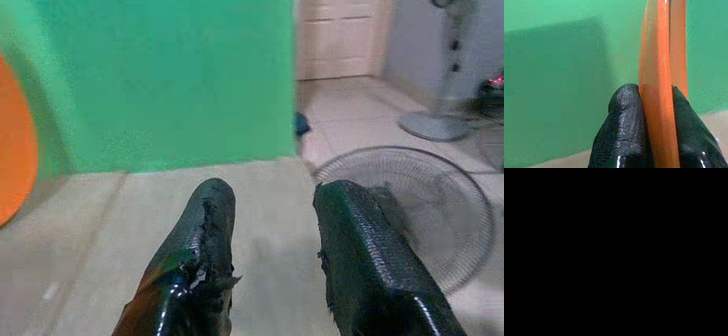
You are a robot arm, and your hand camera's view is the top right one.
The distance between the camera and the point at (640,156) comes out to 5.9 cm.
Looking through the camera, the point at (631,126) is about 6.4 cm away.
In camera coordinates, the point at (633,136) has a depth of 6.1 cm.
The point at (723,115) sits 37.8 cm from the camera.
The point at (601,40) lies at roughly 29.2 cm from the camera.
